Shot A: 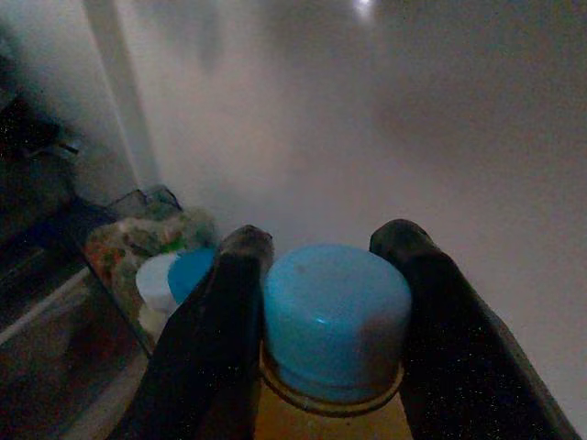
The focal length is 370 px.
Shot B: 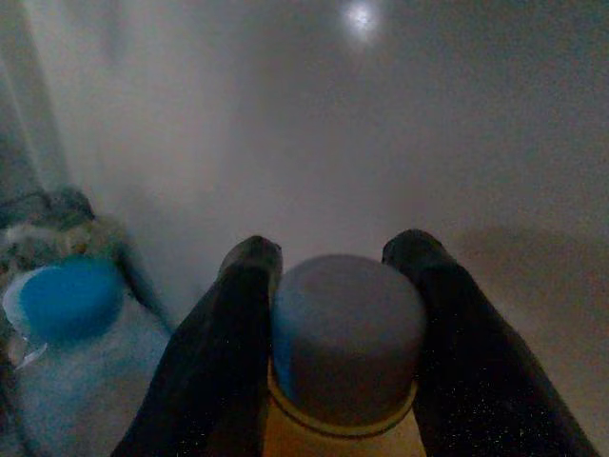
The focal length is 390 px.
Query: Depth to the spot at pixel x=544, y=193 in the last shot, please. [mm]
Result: Around 90 mm.
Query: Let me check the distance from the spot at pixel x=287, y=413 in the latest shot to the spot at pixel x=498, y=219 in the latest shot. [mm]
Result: Looks like 70 mm.
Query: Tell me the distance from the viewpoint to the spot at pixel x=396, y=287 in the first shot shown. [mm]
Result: 68 mm.
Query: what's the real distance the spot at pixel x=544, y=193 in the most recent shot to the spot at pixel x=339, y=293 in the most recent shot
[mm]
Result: approx 57 mm
